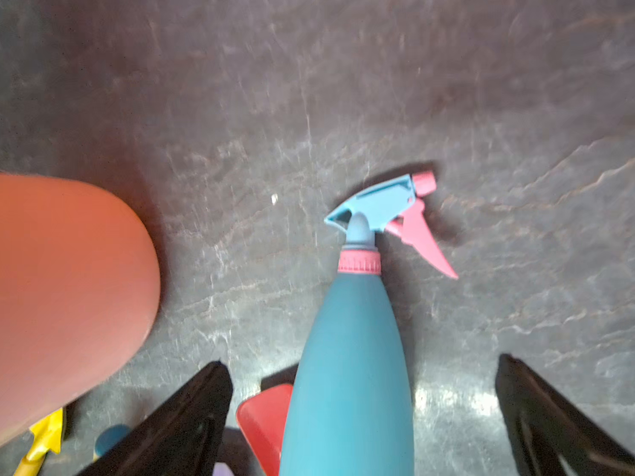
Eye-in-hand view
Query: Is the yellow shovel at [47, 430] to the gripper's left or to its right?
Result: For the yellow shovel at [47, 430], it's left.
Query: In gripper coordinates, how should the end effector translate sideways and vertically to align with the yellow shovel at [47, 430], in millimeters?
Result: It's 324 millimeters left and 231 millimeters down in the gripper's frame.
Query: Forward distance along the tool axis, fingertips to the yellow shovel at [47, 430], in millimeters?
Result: 107 millimeters along the approach axis.
